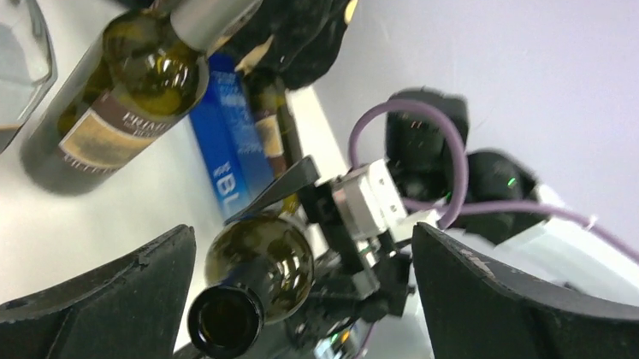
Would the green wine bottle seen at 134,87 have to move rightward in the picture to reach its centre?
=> Yes.
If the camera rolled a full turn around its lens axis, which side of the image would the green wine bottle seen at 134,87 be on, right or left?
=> Left.
